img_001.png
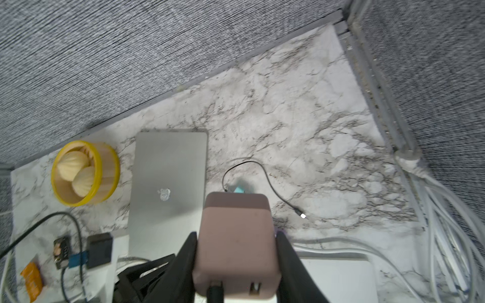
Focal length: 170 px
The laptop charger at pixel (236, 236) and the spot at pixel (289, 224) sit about 330 mm from each other.
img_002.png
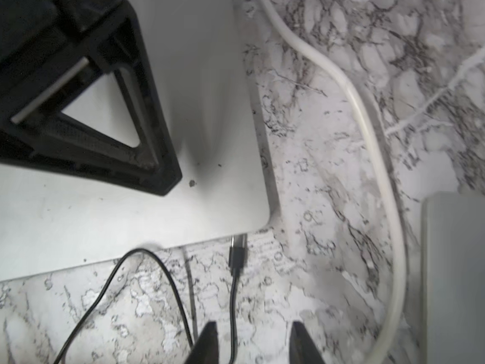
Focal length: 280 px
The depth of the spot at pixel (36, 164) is 101 mm.
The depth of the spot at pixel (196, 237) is 176 mm.
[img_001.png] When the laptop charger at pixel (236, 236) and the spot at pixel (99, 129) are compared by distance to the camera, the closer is the laptop charger at pixel (236, 236).
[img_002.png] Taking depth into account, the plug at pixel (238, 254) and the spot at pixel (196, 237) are 27 mm apart.
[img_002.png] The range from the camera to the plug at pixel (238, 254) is 177 mm.
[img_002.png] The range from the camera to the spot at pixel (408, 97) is 192 mm.
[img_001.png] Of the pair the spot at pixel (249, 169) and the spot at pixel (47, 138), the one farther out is the spot at pixel (47, 138).
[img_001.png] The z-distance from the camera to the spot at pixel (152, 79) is 423 mm.
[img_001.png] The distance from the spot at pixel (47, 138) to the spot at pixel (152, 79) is 385 mm.
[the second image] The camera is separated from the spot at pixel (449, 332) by 157 mm.
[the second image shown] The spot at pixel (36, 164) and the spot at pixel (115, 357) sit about 129 mm from each other.
